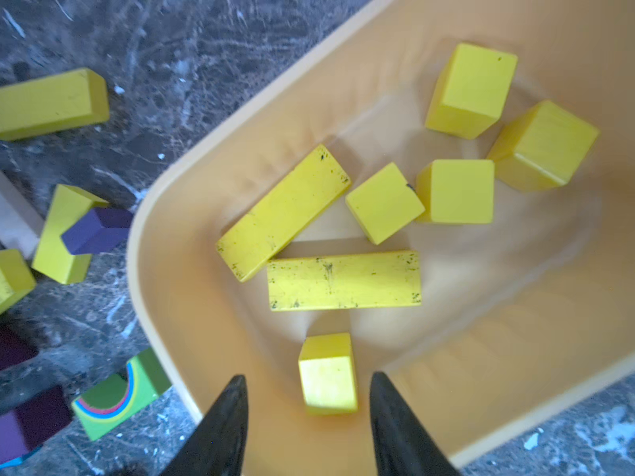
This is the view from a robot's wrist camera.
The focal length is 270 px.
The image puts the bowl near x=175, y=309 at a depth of 0.133 m.
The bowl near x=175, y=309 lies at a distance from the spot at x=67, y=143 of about 0.167 m.
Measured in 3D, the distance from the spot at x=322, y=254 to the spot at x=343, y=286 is 0.027 m.
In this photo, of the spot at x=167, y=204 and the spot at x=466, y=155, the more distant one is the spot at x=466, y=155.
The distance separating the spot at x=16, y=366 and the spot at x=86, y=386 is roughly 0.064 m.
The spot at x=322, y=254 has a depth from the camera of 0.176 m.
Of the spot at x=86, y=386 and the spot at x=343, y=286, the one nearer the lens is the spot at x=343, y=286.
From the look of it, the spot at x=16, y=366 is 0.204 m from the camera.
